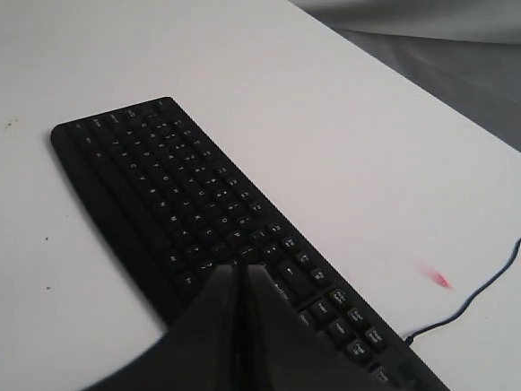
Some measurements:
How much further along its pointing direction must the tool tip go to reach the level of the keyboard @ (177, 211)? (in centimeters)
Around 26.0 centimeters

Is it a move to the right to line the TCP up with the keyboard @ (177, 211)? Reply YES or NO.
NO

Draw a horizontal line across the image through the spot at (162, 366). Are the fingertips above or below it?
Above

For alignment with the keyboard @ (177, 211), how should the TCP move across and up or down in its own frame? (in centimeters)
Left: 4.9 centimeters, then down: 7.5 centimeters

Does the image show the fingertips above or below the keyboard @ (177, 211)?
Below

